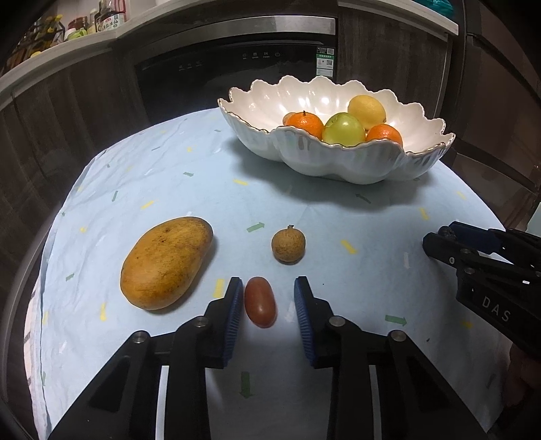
Does the white scalloped bowl located at (338,158) lie farther from the camera than the red oblong tomato located at (260,302)? Return JSON.
Answer:
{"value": true}
From this vantage point, how far off is the mango located at (166,262)? Give it in centimetres. Return JSON.
Answer:
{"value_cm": 10.8}
Range to pixel (136,96)? Give it in centimetres. Return JSON.
Answer:
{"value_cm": 46.8}
From this vantage point, how far off is the brown longan located at (288,245)? Give it in centimetres. Return JSON.
Answer:
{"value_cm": 12.9}
The brown longan located at (288,245) to pixel (301,321), how far? Give it in centimetres. Return JSON.
Answer:
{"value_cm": 4.8}
The red oblong tomato located at (260,302) from pixel (136,96), distance? Give it in centimetres. Return JSON.
Answer:
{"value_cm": 72.9}
